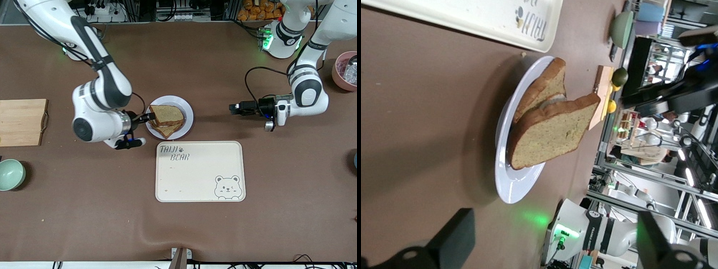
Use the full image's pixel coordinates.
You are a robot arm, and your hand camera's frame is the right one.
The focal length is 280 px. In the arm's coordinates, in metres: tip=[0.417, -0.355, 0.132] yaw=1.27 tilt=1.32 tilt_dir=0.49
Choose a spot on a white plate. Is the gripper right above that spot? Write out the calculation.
White plate: pixel (514, 182)
Spot straight below the gripper: (371, 161)
Gap right in the image ≈ 0.106 m
Gap up in the image ≈ -0.193 m
Image right, in the arm's axes = (cos(yaw), sin(yaw)) = (cos(1.27), sin(1.27)) = (0.296, 0.955)
Image up, in the arm's axes = (-sin(yaw), cos(yaw)) = (-0.955, 0.296)
Move = gap right × image right + gap up × image up = 0.106 × (0.296, 0.955) + (-0.193) × (-0.955, 0.296) = (0.216, 0.044) m
New position = tip + move = (0.417, -0.355) + (0.216, 0.044) = (0.633, -0.311) m
Length of the move = √(0.216² + 0.044²) = 0.220 m
Lined up (within 0.02 m)? 0.220 ≥ 0.02, so no
